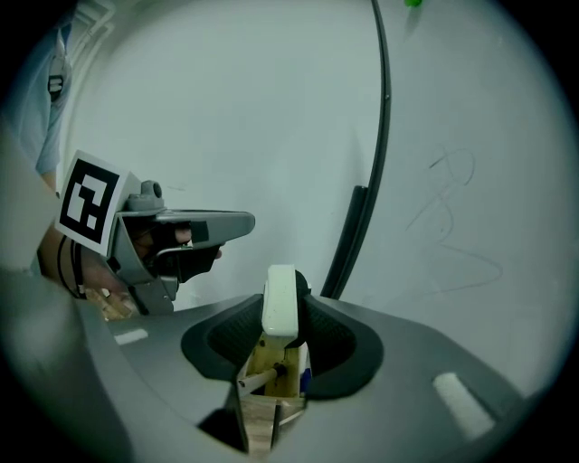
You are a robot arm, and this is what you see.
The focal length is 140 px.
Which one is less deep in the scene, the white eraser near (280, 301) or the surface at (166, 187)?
white eraser near (280, 301)

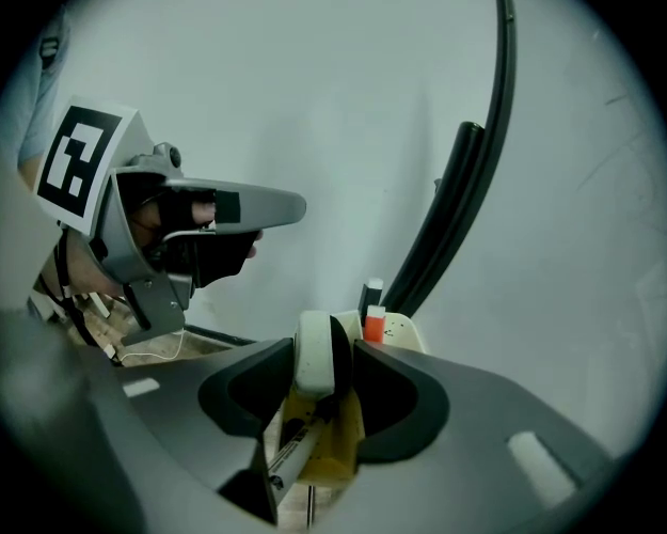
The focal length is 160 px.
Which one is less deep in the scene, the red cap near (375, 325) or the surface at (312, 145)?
red cap near (375, 325)

